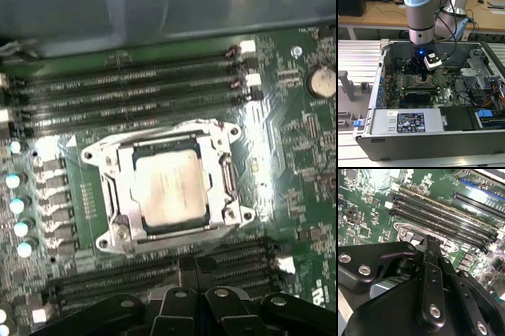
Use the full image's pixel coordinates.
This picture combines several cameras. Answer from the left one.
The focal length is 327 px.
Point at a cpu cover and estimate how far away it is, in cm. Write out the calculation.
Location: (128, 217)
Endpoints: (103, 197), (234, 173)
Apparent size = √((234 - 103)² + (197 - 173)²) = 133 px
Actual size ≈ 8.3 cm
Depth = focal length × actual size / apparent size = 327 × 8.3 / 133 = 20.4 cm
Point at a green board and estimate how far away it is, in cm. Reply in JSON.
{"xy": [301, 168], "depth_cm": 21.9}
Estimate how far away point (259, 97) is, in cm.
19.8
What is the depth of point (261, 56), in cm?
21.7
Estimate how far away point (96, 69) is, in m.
0.203
